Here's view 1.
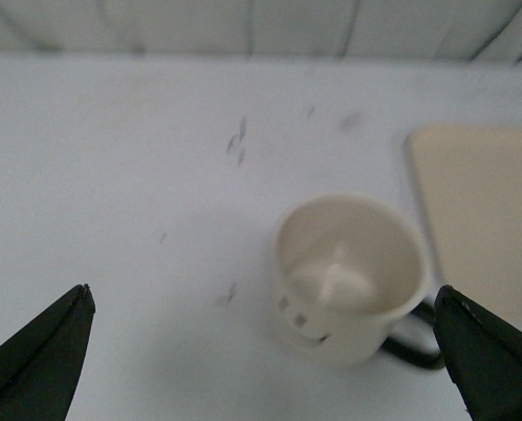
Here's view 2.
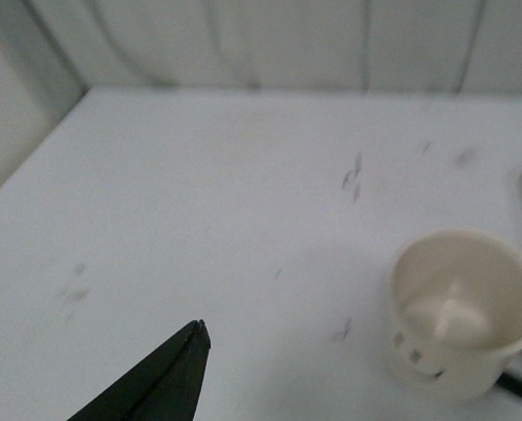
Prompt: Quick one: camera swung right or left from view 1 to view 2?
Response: left

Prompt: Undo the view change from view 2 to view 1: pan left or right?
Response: left

